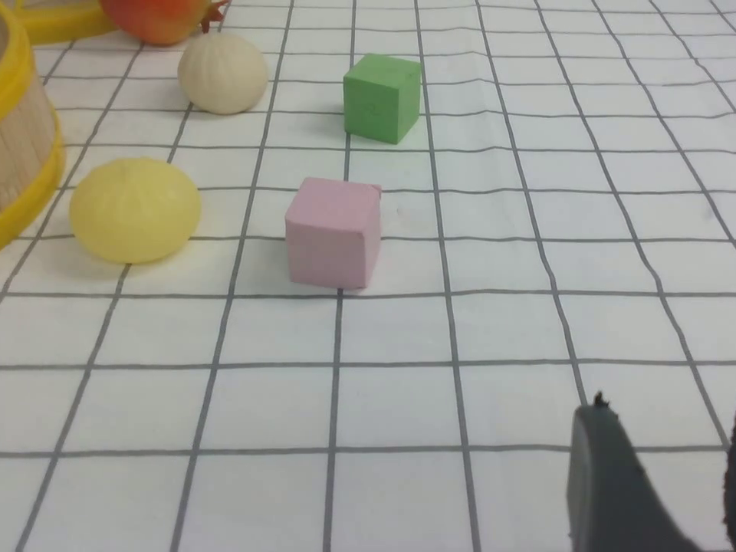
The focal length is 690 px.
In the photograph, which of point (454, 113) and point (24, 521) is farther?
point (454, 113)

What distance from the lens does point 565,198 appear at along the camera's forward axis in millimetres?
356

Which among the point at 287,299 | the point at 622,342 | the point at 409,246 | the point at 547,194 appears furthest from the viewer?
the point at 547,194

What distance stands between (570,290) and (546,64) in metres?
0.22

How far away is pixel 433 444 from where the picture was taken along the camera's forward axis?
24.7 cm

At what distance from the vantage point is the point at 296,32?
1.648 feet

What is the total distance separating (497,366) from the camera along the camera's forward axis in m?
0.27

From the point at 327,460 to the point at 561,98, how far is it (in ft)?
0.96

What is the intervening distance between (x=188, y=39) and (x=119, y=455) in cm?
33.4

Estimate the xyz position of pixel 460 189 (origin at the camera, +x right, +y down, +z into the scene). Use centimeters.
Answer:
(4.8, -4.5, 36.3)

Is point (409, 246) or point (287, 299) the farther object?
point (409, 246)

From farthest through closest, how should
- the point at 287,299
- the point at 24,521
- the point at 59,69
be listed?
1. the point at 59,69
2. the point at 287,299
3. the point at 24,521

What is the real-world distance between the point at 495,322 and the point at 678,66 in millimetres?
281

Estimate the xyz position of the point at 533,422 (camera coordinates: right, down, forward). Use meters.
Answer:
(0.061, 0.054, 0.253)

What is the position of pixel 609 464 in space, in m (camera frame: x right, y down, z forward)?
(0.032, 0.025, 0.091)

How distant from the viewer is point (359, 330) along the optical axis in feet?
0.95

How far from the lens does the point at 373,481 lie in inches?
9.34

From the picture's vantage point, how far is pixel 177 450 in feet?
0.81

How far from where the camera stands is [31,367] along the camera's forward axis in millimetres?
278

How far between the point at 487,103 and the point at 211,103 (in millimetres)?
166

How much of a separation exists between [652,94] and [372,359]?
0.28m

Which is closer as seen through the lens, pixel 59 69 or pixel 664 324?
pixel 664 324

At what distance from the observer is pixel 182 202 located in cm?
31.3
